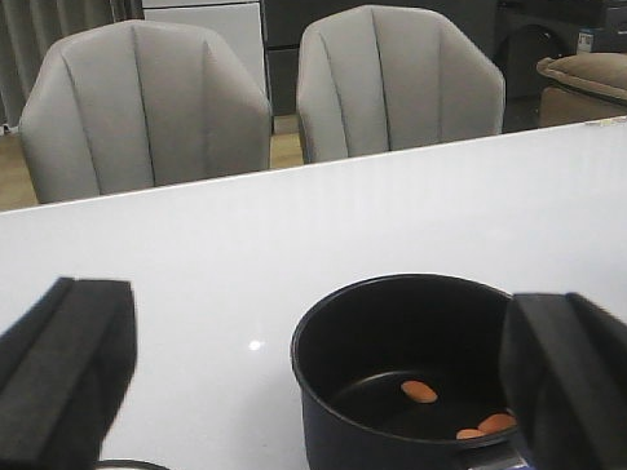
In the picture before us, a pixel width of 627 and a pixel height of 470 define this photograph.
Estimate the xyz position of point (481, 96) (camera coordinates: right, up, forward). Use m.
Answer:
(0.367, 0.303, 1.359)

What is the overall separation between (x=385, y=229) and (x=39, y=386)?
0.678m

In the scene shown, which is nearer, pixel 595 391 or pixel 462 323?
pixel 595 391

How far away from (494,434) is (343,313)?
0.519ft

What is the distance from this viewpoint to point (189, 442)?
46.6 centimetres

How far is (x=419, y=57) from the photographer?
4.572 ft

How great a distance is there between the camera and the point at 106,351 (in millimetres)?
95

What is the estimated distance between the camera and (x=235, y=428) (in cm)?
47.4

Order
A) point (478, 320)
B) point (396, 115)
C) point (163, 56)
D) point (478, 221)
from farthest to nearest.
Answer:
point (396, 115) > point (163, 56) > point (478, 221) > point (478, 320)

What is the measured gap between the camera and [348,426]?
353 mm

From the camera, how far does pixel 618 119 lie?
1073mm

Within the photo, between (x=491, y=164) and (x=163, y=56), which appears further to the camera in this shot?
(x=163, y=56)

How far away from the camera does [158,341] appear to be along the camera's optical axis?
57.5 centimetres

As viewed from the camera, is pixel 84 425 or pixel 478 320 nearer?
pixel 84 425

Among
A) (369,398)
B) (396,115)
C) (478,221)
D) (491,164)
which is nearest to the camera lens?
(369,398)

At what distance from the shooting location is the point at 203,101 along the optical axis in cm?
130.5

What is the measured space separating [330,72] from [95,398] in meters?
1.297

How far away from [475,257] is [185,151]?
32.15 inches

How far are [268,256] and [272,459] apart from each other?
0.953 ft

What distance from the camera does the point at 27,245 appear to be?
0.753 metres

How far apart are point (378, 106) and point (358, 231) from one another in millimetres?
734

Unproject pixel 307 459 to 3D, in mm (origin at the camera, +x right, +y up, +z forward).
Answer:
(-4, -145, 429)

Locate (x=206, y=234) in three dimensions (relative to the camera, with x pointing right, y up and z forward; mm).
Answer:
(-128, 1, 762)
